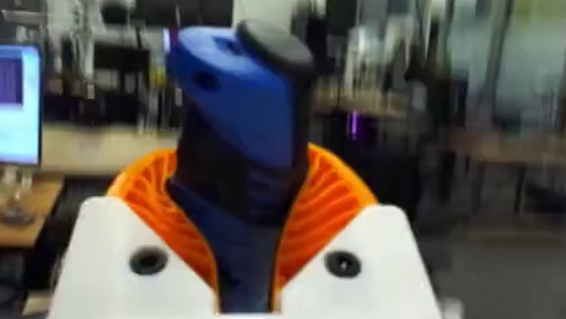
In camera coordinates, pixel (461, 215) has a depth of 466 centimetres.
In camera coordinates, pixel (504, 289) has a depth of 337 centimetres.
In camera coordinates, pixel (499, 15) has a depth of 481 centimetres.
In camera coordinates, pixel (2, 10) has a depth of 293 centimetres.
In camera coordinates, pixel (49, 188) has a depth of 173 centimetres.
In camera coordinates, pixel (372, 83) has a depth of 499 centimetres.
